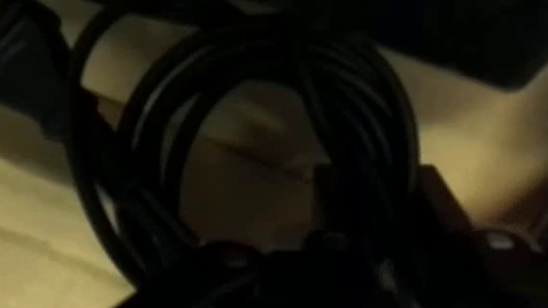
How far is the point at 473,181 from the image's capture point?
20.4 cm

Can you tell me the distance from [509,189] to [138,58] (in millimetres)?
112

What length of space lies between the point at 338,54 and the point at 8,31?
8.7 centimetres

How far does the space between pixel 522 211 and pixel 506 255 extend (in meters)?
0.087

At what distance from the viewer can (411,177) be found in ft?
0.521

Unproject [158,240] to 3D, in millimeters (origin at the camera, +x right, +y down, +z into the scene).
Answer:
(-28, 20, 167)

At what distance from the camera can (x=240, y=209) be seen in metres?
0.201

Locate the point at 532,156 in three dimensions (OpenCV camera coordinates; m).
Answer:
(0.071, 0.001, 0.197)

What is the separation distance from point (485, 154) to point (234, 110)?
0.072 m

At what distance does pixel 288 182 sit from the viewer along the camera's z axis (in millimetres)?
213

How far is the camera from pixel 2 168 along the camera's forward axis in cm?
18.3

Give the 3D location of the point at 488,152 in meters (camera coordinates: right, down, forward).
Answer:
(0.059, -0.001, 0.199)

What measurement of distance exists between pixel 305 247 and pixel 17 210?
3.69 inches

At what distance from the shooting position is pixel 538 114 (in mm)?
191

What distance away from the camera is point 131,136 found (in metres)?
0.176

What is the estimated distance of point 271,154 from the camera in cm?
21.4

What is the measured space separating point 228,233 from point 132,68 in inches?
2.23

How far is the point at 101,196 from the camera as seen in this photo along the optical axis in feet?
0.568
